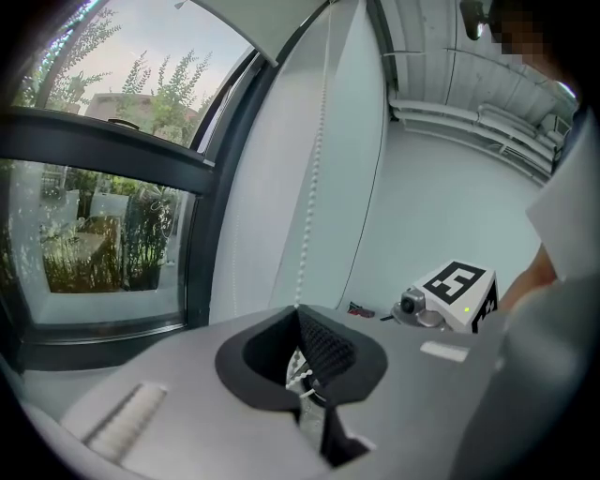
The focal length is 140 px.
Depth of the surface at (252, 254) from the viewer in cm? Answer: 28.6 cm
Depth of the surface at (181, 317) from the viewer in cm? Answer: 46.9 cm
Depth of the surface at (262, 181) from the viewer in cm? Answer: 28.5 cm
